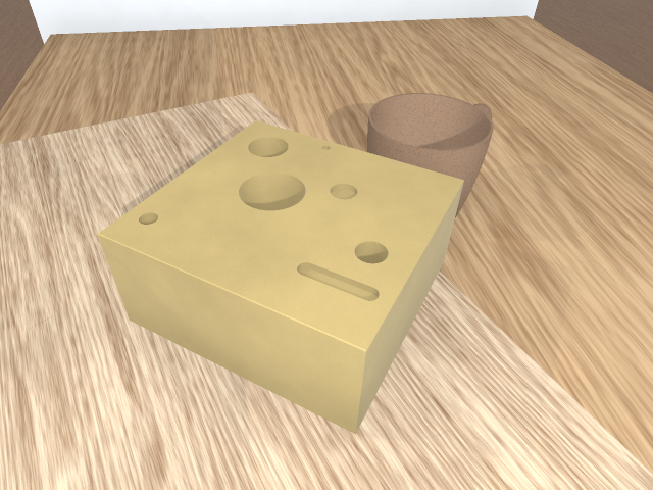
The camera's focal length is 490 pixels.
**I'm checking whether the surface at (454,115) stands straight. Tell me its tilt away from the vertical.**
2°.

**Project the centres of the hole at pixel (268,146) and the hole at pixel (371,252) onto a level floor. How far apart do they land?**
0.113 m.

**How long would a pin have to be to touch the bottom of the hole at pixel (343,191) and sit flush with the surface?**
0.003 m.

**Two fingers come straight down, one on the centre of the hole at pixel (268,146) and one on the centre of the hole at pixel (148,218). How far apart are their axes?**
0.092 m.

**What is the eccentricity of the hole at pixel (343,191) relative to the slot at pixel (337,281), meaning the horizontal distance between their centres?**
0.070 m.

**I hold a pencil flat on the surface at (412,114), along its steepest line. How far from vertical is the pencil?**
3°.

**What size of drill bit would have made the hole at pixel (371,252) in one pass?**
0.016 m.

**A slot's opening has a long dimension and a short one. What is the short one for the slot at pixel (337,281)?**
0.009 m.

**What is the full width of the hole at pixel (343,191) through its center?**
0.015 m.

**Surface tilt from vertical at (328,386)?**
0°.

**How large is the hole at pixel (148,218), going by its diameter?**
0.010 m.

